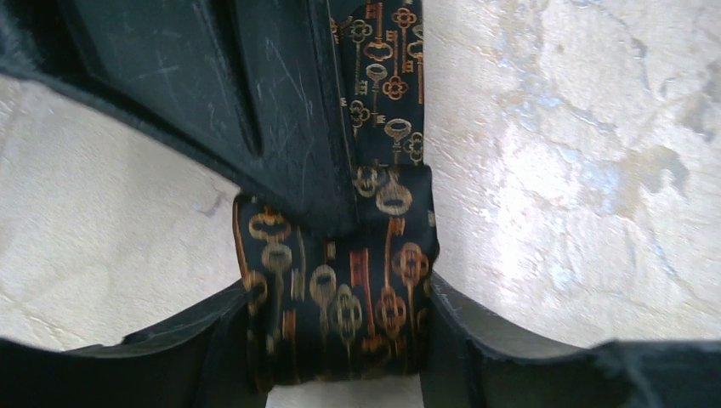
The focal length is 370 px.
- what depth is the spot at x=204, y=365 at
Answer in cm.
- Around 7.3 cm.
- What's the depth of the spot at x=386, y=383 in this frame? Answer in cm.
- I'd estimate 14.8 cm.
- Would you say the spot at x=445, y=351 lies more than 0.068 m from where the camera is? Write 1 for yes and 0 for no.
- 1
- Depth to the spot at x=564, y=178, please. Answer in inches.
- I'd estimate 6.3 in.
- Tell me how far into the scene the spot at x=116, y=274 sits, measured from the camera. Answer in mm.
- About 157 mm from the camera.
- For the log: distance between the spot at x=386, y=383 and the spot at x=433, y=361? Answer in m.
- I get 0.055 m.
